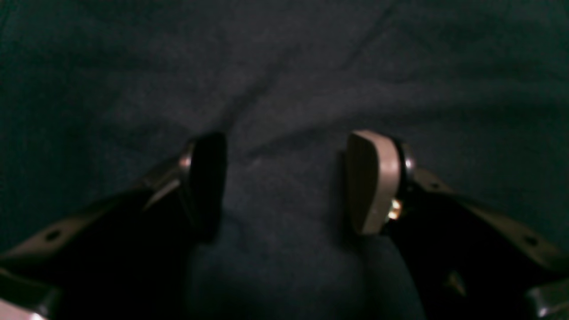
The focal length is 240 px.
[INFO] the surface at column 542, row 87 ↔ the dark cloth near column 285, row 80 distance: 150 mm
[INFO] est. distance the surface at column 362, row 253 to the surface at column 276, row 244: 45 mm
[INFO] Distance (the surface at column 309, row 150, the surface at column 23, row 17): 164 mm
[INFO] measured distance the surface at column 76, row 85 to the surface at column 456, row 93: 205 mm
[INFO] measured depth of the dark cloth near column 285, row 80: 131 mm
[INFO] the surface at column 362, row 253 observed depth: 126 mm
